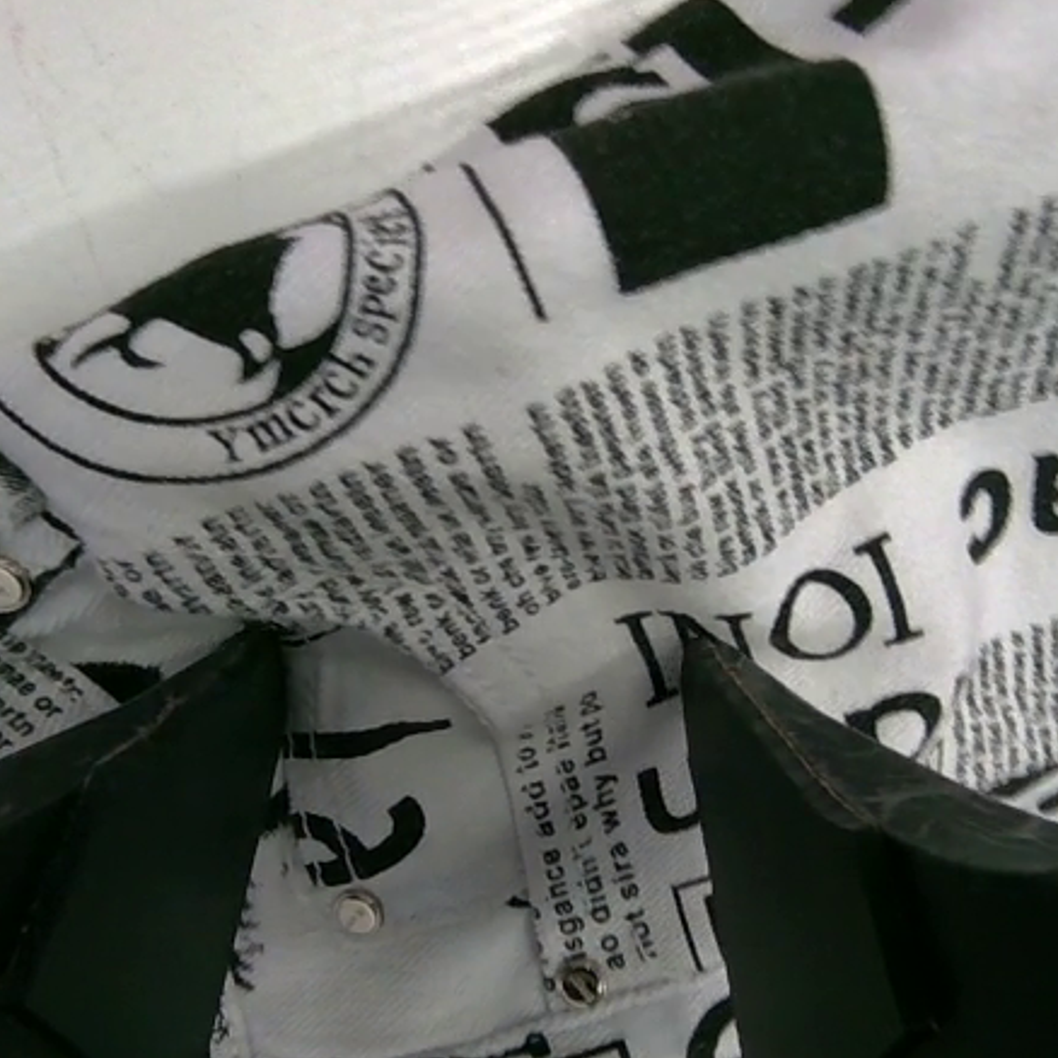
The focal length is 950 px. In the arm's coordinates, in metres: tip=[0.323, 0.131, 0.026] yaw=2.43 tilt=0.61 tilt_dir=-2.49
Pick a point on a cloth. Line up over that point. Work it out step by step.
Cloth: at (849, 334)
Going straight down, the gripper lands at: (481, 661)
Error right in the image ≈ 0.045 m
Error up in the image ≈ 0.052 m
Image right, in the arm's axes = (cos(yaw), sin(yaw)) = (cos(2.43), sin(2.43)) = (-0.757, 0.653)
Image up, in the arm's axes = (-sin(yaw), cos(yaw)) = (-0.653, -0.757)
Move = error right * image right + error up * image up = 0.045 * (-0.757, 0.653) + 0.052 * (-0.653, -0.757) = (-0.068, -0.010) m
New position = tip + move = (0.323, 0.131) + (-0.068, -0.010) = (0.255, 0.121) m
Length of the move = sqrt((-0.068)^2 + (-0.010)^2) = 0.069 m
Lined up to begin with (within 0.02 m)? 0.069 >= 0.02, so no
